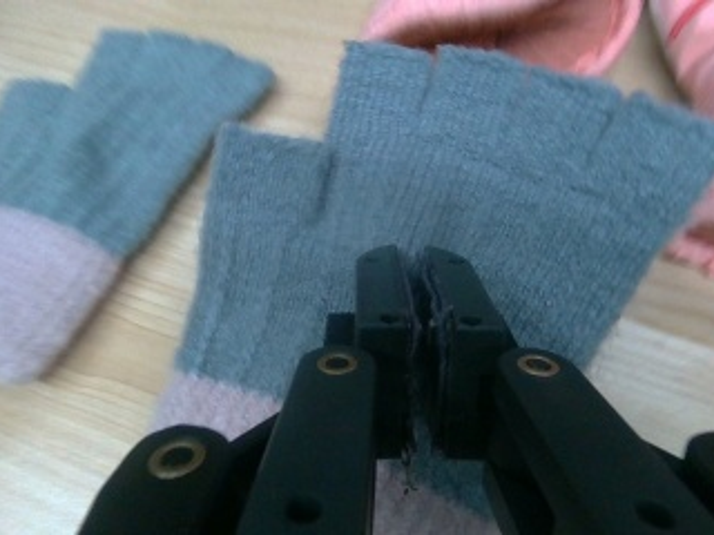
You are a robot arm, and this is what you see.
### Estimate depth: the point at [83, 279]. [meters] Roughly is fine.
0.17 meters

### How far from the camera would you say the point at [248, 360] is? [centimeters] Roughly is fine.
11 centimeters

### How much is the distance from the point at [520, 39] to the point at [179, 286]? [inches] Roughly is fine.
6 inches

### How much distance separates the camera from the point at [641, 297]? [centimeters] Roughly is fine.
16 centimeters

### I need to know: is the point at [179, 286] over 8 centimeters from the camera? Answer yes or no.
yes

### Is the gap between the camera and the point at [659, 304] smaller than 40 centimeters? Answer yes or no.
yes

